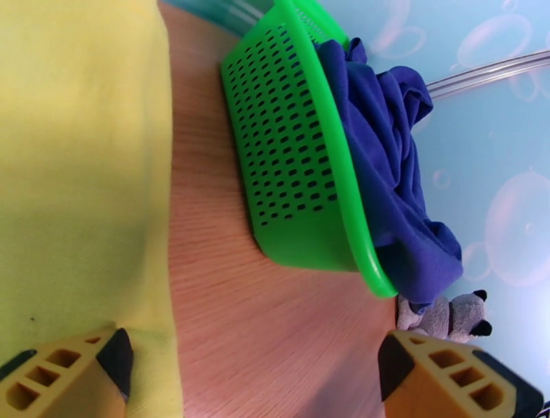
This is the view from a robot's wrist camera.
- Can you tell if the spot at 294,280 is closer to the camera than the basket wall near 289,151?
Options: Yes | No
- No
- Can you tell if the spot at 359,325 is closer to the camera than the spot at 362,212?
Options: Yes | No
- No
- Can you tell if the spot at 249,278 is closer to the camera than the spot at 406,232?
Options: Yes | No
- No
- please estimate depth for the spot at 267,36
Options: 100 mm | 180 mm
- 180 mm
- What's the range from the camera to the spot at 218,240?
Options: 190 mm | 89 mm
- 190 mm
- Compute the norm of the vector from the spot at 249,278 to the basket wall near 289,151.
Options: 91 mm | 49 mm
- 91 mm
